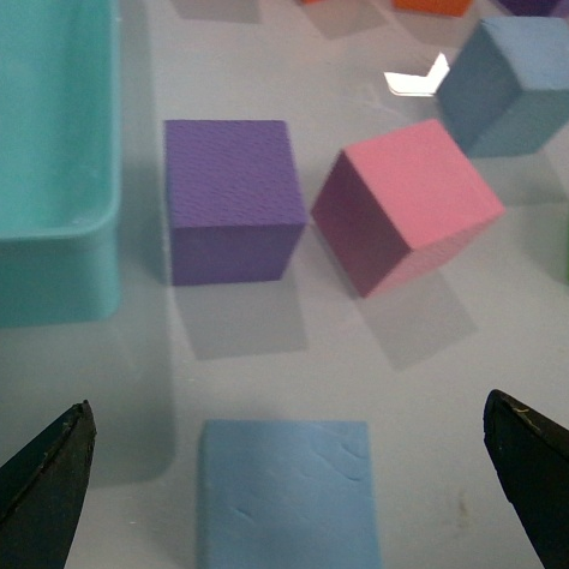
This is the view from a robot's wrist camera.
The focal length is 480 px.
Q1. find the forward offset of the blue block near (522,77) from the fingertips along the gripper's axis
A1. 219mm.

Q2. Where is the blue block near (522,77) left-right relative to the gripper fingers, and how far?
A2. 157mm right.

Q3. Vertical offset of the blue block near (522,77) w.r.t. gripper axis, end-effector frame.
A3. 41mm up.

